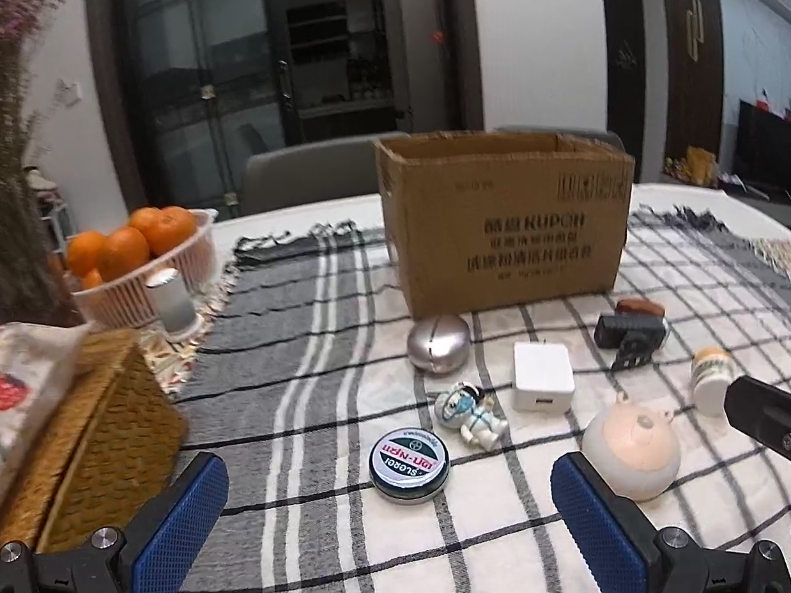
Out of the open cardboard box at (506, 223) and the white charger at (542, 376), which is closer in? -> the white charger
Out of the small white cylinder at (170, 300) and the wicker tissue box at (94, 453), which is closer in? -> the wicker tissue box
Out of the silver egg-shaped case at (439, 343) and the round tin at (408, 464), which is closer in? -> the round tin
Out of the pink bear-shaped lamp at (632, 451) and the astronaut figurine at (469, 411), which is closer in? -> the pink bear-shaped lamp
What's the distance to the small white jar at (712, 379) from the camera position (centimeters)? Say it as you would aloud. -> twenty-two centimetres
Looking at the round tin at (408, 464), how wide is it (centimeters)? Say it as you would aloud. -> five centimetres
